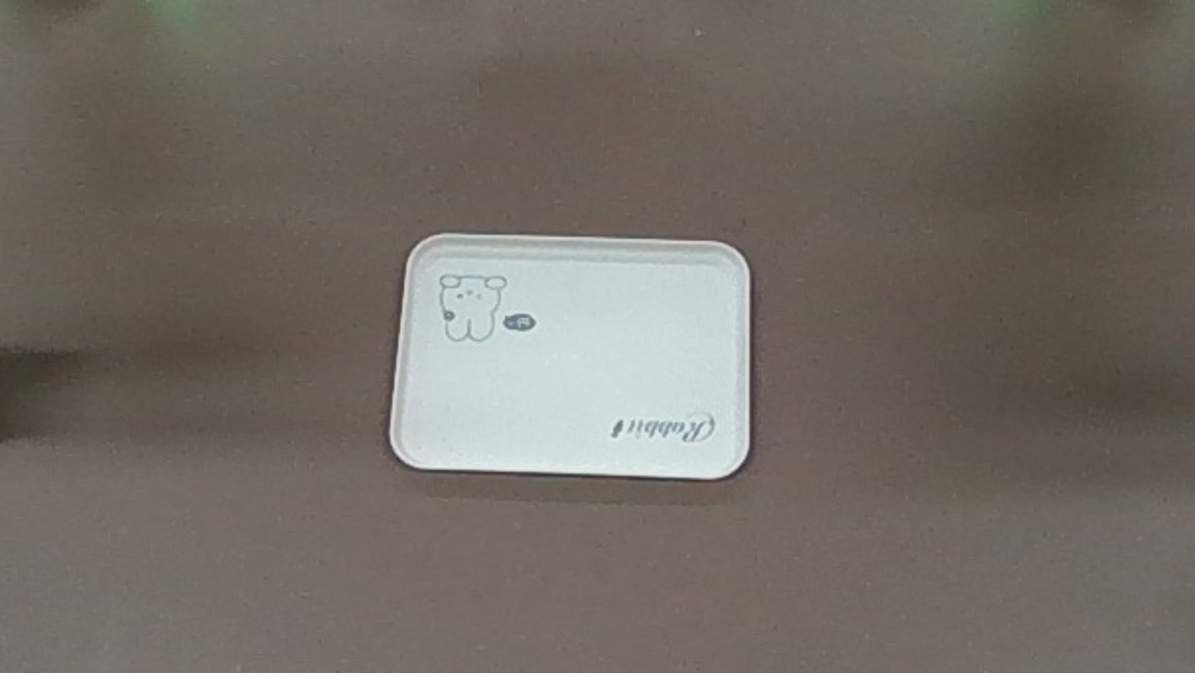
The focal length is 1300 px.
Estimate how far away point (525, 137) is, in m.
1.217
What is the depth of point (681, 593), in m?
1.064
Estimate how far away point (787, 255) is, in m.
1.169
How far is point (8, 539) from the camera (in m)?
1.093
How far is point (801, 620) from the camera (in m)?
1.054
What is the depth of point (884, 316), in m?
1.149
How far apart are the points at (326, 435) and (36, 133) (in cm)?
42.3
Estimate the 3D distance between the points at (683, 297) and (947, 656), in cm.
37.5
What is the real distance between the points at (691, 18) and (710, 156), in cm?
14.9
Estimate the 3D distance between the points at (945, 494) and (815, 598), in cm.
14.4
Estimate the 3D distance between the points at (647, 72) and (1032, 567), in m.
0.567
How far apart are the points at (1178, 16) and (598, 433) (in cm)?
69.2
